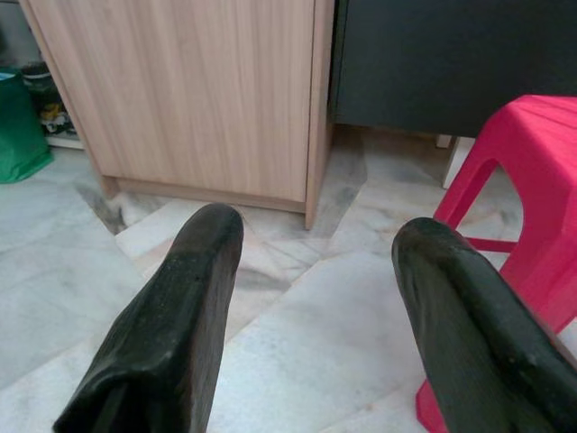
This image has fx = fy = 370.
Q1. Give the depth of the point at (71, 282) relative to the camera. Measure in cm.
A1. Around 81.2 cm

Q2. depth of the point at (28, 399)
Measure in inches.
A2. Around 24.7 in

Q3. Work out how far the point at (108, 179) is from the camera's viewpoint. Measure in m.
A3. Around 0.989 m

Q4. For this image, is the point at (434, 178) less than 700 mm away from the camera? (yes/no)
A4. No

